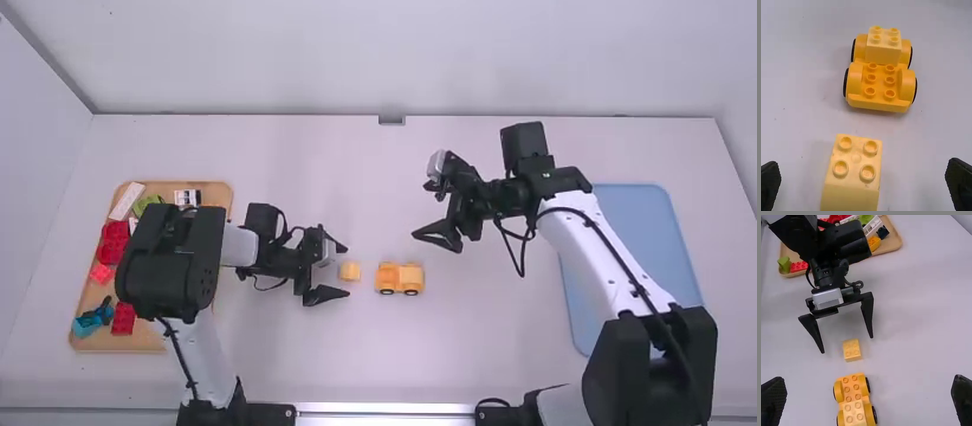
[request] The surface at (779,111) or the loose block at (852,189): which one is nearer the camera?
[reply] The loose block at (852,189).
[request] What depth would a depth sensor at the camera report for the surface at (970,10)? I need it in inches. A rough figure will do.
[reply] 13 in.
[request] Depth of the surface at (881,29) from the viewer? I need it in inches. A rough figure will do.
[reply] 7 in.
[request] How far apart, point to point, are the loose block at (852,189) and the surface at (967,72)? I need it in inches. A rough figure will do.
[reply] 7 in.
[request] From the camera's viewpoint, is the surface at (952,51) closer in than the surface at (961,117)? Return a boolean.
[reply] False
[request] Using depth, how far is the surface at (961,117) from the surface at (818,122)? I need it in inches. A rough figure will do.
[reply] 5 in.
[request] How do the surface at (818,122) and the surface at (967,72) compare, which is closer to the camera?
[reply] The surface at (818,122).
